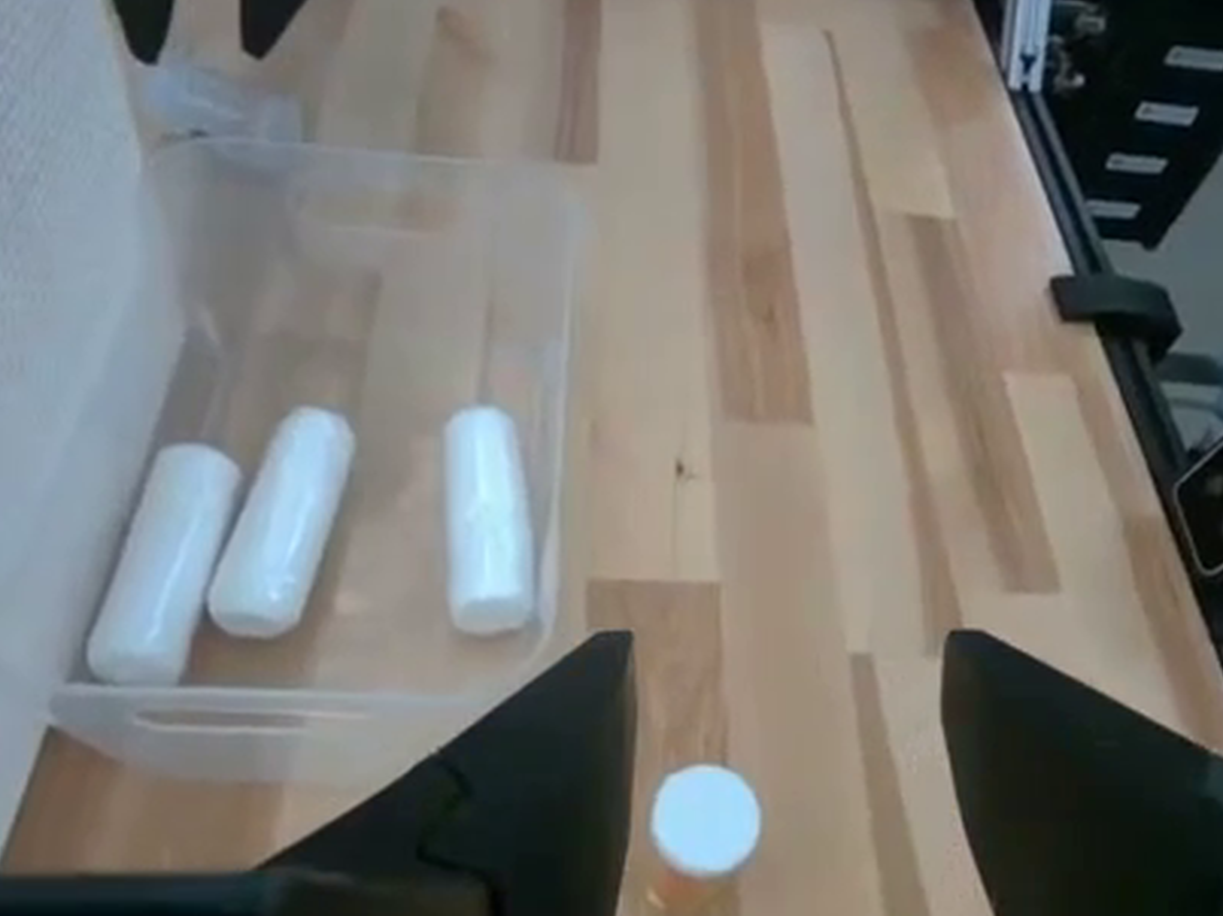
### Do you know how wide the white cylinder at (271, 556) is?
2.7 centimetres

